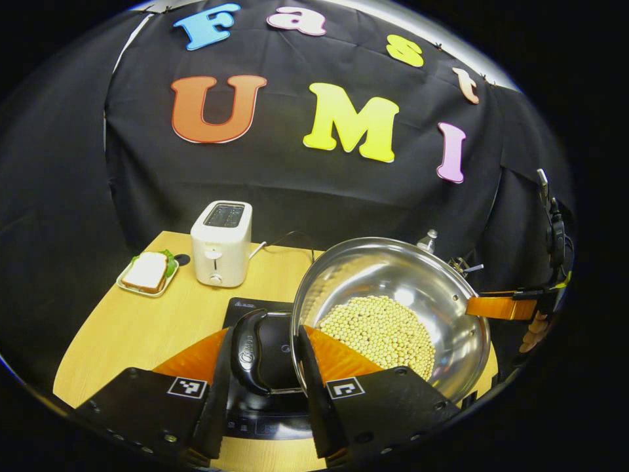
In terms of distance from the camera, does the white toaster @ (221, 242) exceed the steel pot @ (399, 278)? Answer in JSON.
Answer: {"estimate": true}
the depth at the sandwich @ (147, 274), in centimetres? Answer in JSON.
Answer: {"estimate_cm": 34.8}
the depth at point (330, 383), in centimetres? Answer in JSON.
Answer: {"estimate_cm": 6.6}
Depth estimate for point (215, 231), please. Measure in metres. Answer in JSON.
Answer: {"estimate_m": 0.386}
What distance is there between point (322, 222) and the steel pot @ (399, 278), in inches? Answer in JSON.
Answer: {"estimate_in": 20.3}
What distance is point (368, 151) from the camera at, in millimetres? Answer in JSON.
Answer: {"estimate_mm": 661}
